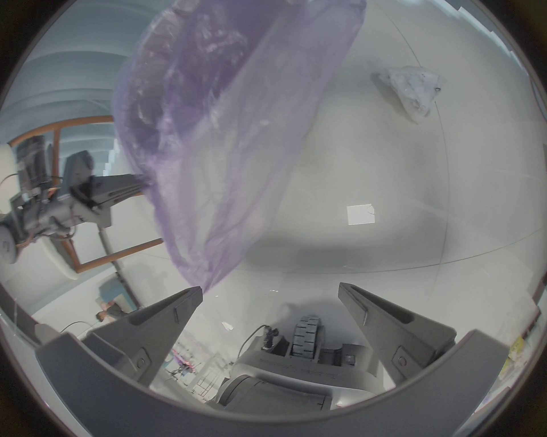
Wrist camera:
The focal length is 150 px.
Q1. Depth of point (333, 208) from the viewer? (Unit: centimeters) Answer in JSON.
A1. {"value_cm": 28.2}

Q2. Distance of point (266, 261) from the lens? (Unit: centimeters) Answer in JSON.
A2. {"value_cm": 39.7}

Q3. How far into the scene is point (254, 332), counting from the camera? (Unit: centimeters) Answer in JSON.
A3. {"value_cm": 52.9}

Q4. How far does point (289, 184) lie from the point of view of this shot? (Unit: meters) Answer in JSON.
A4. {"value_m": 0.308}

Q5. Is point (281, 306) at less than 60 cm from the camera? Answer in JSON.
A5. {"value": true}

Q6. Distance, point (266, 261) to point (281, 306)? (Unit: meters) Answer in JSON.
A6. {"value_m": 0.172}

